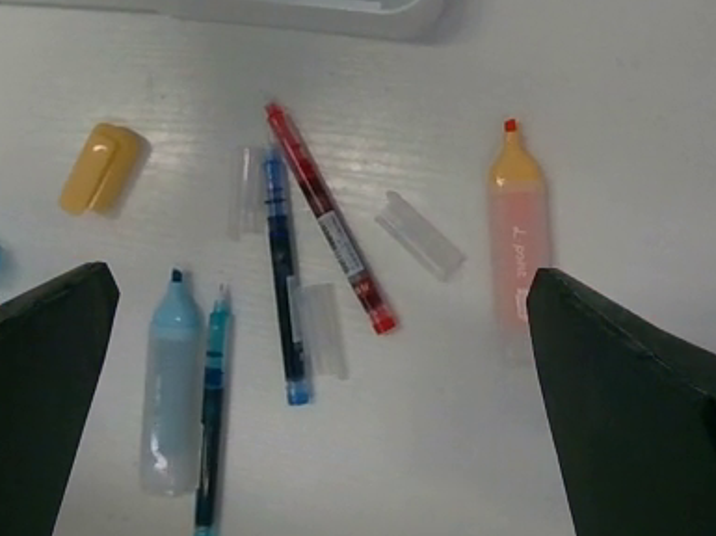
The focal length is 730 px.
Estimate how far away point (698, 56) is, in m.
0.300
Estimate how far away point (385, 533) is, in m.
0.319
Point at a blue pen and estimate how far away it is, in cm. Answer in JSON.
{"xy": [274, 168], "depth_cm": 33.5}
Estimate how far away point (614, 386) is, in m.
0.102
